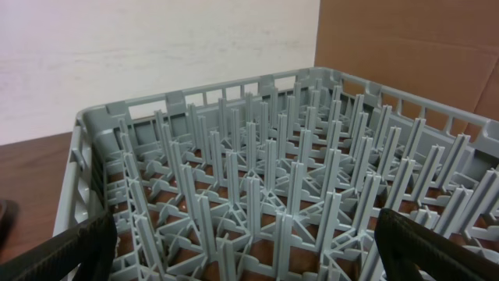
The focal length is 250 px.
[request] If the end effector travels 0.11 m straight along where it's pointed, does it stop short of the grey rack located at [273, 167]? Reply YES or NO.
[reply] YES
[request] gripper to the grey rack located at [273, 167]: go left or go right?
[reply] right
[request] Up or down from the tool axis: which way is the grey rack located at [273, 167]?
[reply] down
